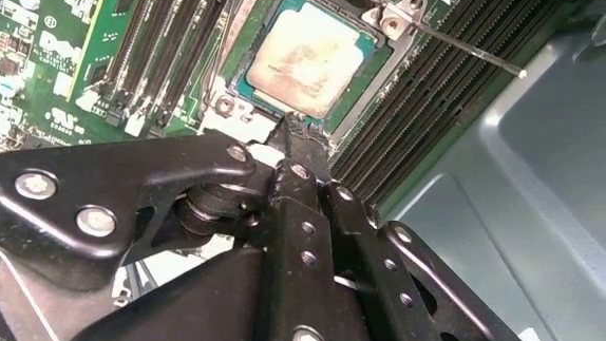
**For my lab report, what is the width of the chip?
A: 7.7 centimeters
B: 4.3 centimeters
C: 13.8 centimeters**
B

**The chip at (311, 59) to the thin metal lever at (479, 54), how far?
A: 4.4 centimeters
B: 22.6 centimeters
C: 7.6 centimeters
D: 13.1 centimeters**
C

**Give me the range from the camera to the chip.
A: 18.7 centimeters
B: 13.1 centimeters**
A

